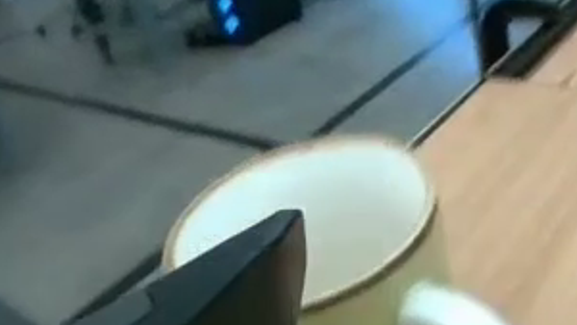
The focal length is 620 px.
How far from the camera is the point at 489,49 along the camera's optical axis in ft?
2.310

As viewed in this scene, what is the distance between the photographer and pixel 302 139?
7.926 ft

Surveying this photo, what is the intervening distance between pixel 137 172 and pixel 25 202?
1.365ft

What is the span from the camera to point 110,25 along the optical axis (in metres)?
3.640

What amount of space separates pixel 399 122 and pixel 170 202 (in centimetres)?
85.7

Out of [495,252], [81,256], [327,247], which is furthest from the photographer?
[81,256]

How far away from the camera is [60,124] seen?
318.9 centimetres

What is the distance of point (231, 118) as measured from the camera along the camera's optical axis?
2745mm

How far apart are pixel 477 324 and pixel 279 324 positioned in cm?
9.3

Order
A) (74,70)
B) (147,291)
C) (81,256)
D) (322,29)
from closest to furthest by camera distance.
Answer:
(147,291)
(81,256)
(322,29)
(74,70)

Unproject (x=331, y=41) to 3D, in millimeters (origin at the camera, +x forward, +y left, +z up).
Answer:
(3208, -229, 624)

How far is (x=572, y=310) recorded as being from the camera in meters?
0.294

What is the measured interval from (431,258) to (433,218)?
0.013 m

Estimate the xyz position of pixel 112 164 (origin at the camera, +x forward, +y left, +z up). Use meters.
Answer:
(2.664, 0.673, -0.002)

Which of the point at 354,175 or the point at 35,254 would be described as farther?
the point at 35,254

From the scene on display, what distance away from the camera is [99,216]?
233.8 centimetres

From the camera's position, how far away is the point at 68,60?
408.0 cm

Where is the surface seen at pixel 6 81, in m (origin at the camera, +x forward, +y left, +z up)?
(3.976, 1.588, 0.477)

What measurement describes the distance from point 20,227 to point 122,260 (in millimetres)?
559

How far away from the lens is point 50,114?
3.327 m

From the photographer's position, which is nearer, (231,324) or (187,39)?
(231,324)

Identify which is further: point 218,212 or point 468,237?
point 468,237

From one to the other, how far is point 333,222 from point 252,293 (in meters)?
0.128
